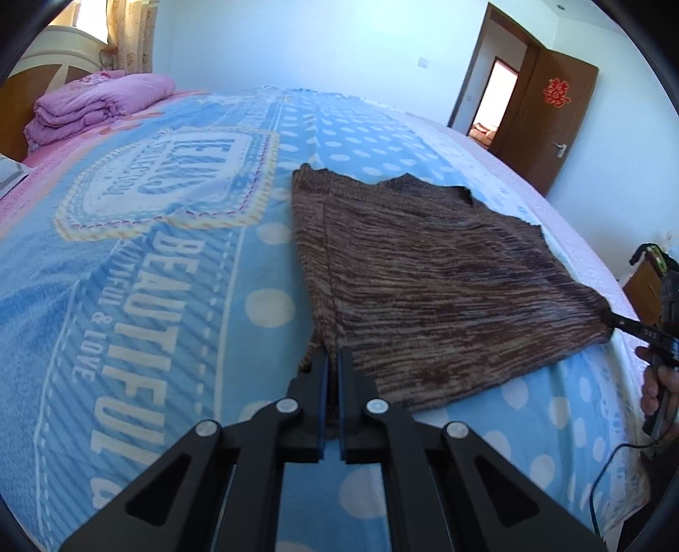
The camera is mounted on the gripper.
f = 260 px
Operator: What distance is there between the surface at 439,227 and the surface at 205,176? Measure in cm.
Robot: 26.9 centimeters
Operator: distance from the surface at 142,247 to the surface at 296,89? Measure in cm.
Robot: 120.5 centimeters
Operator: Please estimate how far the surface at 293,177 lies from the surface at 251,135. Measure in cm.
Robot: 18.6 centimeters
